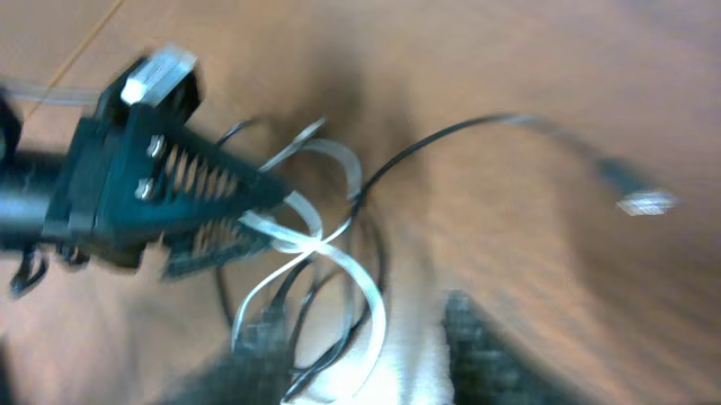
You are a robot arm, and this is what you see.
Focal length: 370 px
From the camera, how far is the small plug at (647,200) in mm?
219
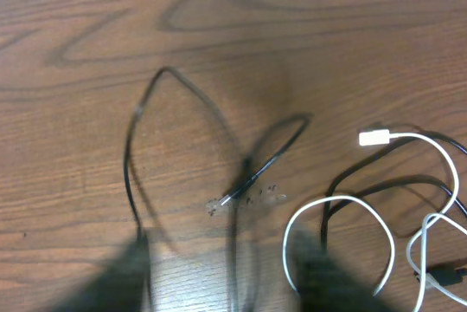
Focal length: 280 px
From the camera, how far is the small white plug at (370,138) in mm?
285
